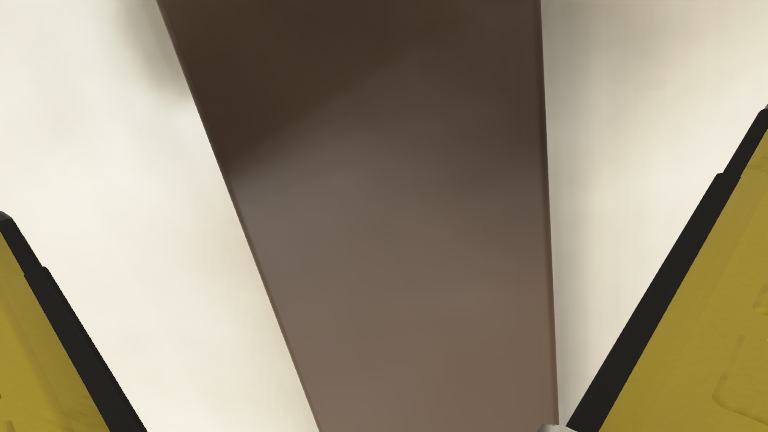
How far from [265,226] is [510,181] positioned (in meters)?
0.048

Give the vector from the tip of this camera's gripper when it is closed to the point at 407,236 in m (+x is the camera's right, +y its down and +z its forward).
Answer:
(0.005, 0.002, 0.023)

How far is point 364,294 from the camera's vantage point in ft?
0.495

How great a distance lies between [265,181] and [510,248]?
5.0 cm

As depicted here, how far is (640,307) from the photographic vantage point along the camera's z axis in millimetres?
77

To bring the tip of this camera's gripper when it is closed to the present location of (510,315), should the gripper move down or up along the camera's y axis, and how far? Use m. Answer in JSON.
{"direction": "down", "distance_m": 0.019}

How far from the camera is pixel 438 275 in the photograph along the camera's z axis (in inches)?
5.82

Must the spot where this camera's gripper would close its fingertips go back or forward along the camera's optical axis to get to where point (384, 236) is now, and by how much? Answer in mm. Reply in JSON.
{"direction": "forward", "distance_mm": 23}

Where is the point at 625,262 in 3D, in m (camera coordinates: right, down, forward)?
(0.062, 0.012, 0.186)

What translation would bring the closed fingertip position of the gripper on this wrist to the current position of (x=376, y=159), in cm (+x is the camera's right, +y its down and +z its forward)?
(-0.1, -1.2, 1.2)

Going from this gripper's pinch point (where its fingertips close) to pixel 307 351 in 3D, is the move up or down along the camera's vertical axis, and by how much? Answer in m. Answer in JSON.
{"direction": "down", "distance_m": 0.028}

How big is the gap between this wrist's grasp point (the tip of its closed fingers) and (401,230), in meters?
0.022

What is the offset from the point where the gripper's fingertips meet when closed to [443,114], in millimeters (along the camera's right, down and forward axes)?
(10, -19, 6)

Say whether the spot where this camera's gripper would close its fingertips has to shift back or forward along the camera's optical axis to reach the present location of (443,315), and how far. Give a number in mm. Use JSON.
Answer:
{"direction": "forward", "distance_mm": 37}

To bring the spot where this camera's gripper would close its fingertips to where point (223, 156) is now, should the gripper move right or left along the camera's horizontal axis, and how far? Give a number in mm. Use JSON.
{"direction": "left", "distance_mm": 29}

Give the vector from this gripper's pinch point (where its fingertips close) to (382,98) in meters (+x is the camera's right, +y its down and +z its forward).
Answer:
(0.000, -0.022, 0.004)

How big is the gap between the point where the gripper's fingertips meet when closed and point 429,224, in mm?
23

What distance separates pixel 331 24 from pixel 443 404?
9.8 centimetres

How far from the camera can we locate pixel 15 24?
14.6 centimetres

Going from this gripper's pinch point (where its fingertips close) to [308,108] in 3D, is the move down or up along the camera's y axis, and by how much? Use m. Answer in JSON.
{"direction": "up", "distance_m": 0.020}
